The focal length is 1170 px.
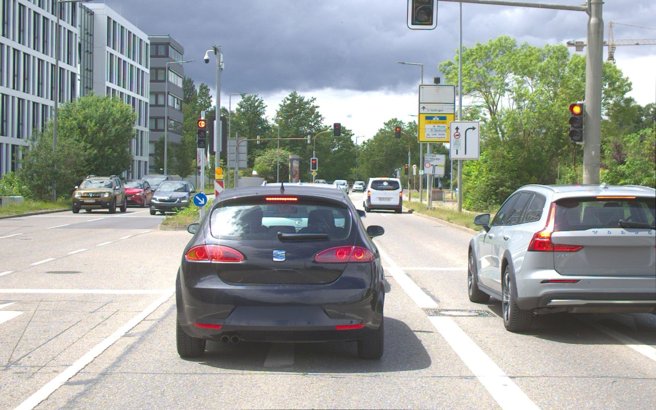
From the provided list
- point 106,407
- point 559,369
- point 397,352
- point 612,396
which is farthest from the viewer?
point 397,352

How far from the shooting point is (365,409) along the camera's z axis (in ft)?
25.8

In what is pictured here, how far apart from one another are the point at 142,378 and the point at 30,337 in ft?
8.82

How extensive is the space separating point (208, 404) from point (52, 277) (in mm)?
10463

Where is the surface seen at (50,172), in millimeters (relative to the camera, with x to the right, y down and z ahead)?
(-12892, -1330, 54747)

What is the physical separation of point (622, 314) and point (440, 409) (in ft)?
12.1

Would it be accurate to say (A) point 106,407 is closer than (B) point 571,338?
Yes

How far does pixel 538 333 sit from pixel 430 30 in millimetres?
14496

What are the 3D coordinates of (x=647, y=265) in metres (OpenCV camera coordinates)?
(2.96, 0.59, 10.76)

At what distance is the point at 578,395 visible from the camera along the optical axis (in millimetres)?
8388

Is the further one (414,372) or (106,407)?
(414,372)

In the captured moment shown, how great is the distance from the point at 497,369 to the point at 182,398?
109 inches

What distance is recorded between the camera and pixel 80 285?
16521mm

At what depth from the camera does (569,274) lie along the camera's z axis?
425 inches

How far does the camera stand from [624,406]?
807 centimetres

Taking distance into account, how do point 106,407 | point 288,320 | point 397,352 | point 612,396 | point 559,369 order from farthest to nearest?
1. point 397,352
2. point 559,369
3. point 288,320
4. point 612,396
5. point 106,407

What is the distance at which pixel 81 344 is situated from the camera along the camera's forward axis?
1065 centimetres

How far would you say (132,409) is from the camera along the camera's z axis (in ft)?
25.3

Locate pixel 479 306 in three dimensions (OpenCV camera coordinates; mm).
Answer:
(1877, 1281, 14295)

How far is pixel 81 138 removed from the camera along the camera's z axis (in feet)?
187

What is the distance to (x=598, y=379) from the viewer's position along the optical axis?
915cm

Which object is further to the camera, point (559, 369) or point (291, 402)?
point (559, 369)

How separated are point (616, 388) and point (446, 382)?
126 cm
